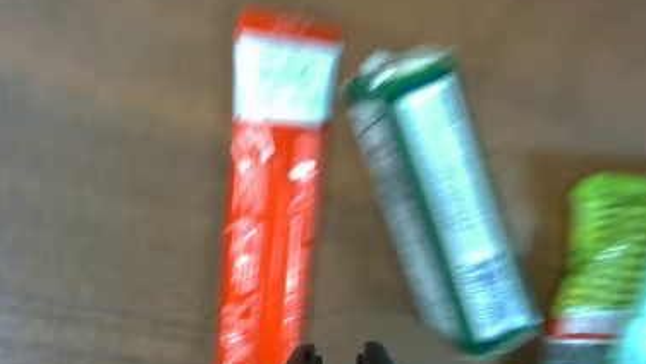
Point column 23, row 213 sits 7 inches from the camera.
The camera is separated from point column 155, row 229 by 7 inches.
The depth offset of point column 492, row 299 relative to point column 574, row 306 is -1 inch.
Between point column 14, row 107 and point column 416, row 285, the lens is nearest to point column 14, row 107.
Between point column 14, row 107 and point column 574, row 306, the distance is 8 inches.
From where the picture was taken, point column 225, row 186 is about 7 inches away.
